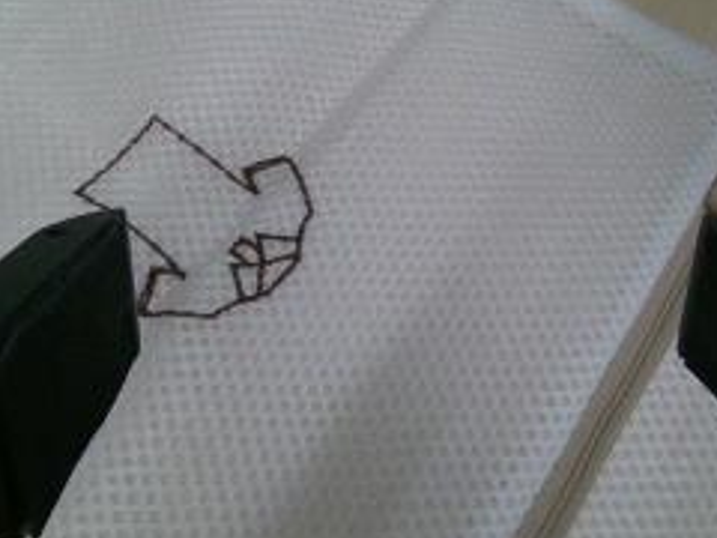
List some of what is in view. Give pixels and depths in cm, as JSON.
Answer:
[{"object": "stitched brown logo", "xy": [210, 219], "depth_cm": 19.1}]

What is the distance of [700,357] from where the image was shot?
0.308ft

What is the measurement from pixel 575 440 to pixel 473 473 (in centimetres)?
2.9

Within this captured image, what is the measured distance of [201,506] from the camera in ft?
0.539

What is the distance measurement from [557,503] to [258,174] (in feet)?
0.406

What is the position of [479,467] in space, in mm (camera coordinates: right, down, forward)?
(32, 52, 171)

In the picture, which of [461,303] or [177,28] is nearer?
[461,303]

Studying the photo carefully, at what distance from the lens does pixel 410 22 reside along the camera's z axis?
0.218m

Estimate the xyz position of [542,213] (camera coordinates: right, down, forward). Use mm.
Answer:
(56, -17, 196)

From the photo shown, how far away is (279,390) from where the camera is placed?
175 millimetres

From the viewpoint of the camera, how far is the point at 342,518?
16.5 centimetres

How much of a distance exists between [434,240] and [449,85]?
5.6cm

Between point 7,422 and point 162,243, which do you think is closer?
point 7,422

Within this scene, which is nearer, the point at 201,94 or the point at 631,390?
the point at 631,390

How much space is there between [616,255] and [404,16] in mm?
106

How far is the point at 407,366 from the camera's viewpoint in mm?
179

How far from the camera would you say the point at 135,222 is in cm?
18.9

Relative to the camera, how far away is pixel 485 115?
0.207 metres
